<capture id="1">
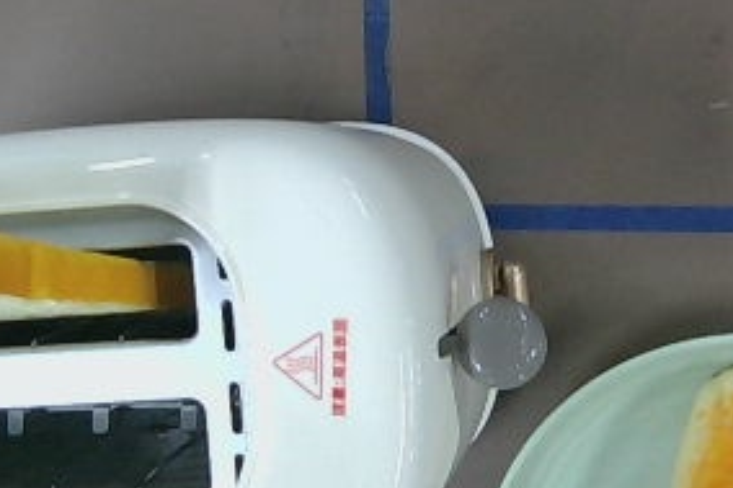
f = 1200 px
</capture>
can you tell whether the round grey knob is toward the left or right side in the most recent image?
right
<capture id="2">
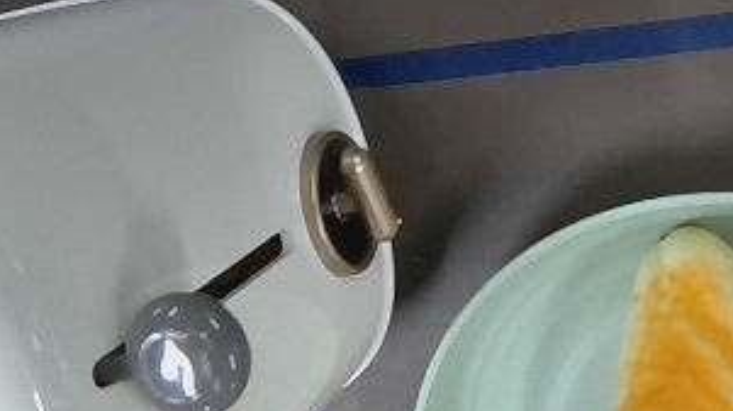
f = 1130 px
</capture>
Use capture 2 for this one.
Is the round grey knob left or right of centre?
left
